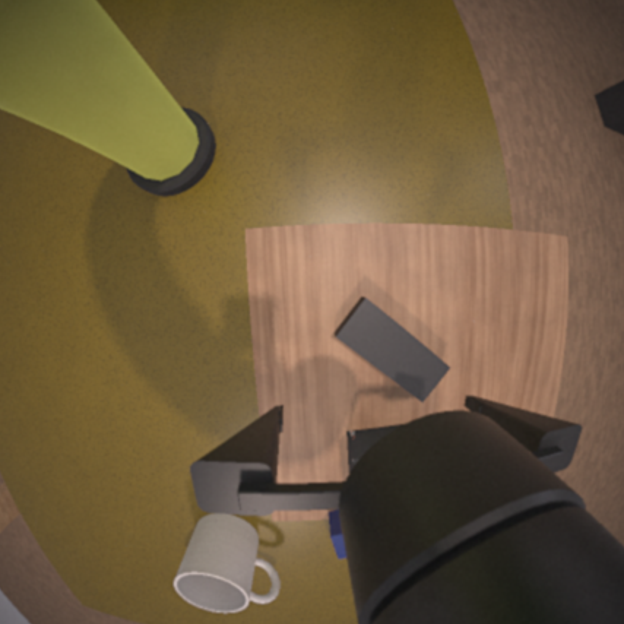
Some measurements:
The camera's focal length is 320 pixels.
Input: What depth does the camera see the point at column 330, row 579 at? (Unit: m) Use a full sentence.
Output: The picture puts the point at column 330, row 579 at a depth of 0.337 metres.
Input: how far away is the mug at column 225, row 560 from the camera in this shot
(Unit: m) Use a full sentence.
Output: From where the picture was taken, the mug at column 225, row 560 is about 0.249 metres away.
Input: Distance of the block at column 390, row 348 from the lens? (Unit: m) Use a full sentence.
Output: The block at column 390, row 348 appears at a camera distance of 0.276 metres.
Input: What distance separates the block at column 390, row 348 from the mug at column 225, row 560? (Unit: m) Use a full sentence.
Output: The direct distance between the block at column 390, row 348 and the mug at column 225, row 560 works out to 0.270 metres.
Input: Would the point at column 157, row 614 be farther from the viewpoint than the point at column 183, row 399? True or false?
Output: True.
